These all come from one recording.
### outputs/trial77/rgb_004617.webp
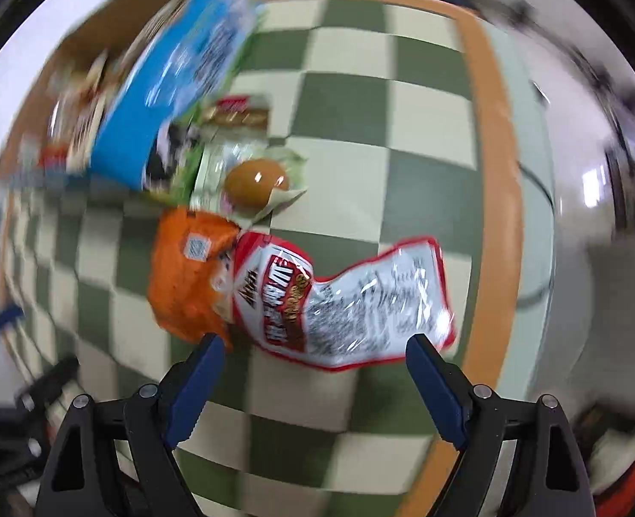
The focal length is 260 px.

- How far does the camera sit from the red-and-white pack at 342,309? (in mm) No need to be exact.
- Approximately 159 millimeters
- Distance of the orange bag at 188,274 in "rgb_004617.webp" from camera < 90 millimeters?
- No
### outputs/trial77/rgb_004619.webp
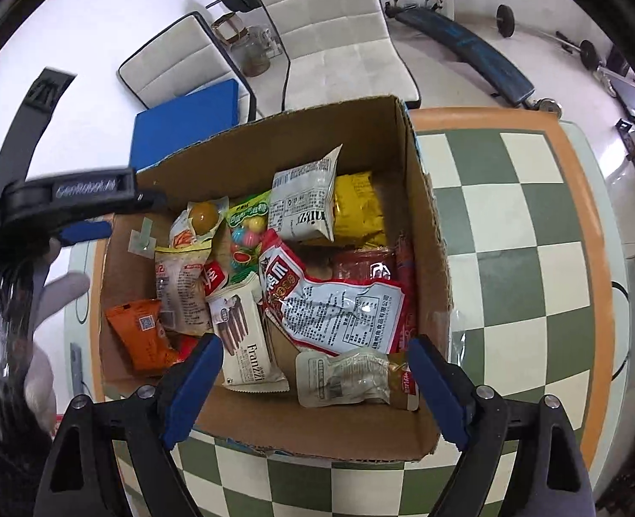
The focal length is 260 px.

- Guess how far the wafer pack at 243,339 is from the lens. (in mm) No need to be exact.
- Approximately 235 millimeters
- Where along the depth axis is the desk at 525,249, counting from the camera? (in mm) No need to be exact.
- Approximately 205 millimeters
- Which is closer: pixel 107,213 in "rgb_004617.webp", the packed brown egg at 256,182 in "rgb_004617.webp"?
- The packed brown egg at 256,182 in "rgb_004617.webp"
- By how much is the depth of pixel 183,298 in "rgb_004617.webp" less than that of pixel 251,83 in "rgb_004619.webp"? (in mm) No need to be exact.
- 1239 millimeters
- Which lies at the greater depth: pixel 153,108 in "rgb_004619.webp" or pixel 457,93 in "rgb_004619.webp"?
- Pixel 457,93 in "rgb_004619.webp"
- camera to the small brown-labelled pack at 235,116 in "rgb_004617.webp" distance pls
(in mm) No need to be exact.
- Approximately 181 millimeters
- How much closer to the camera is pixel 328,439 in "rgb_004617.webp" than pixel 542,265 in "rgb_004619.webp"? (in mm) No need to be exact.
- 30 millimeters
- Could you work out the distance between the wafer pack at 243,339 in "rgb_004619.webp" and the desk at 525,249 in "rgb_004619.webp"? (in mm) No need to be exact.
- Approximately 295 millimeters
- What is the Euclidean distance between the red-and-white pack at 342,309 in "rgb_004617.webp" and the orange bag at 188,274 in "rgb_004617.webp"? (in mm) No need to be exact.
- Approximately 104 millimeters
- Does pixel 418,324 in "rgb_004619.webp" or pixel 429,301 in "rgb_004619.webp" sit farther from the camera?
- Pixel 418,324 in "rgb_004619.webp"
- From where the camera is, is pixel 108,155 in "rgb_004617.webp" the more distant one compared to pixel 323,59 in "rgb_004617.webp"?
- No
